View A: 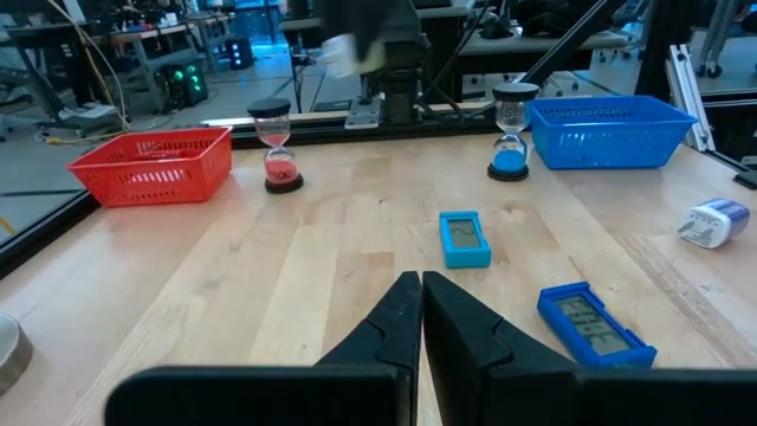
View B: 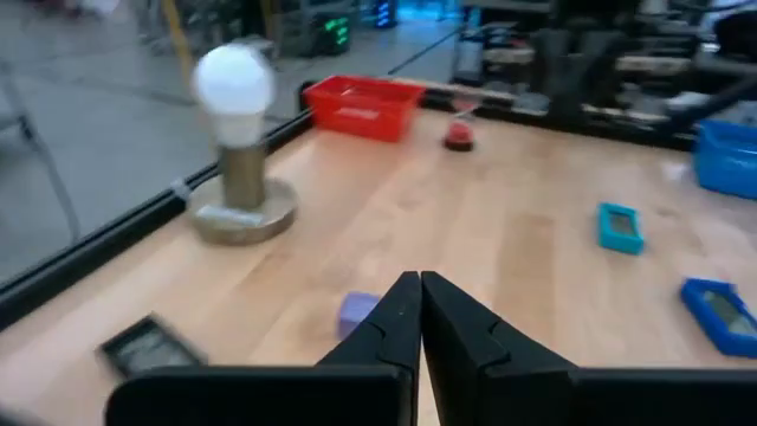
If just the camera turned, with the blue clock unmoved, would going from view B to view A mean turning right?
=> yes
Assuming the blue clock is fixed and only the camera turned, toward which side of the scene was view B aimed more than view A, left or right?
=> left
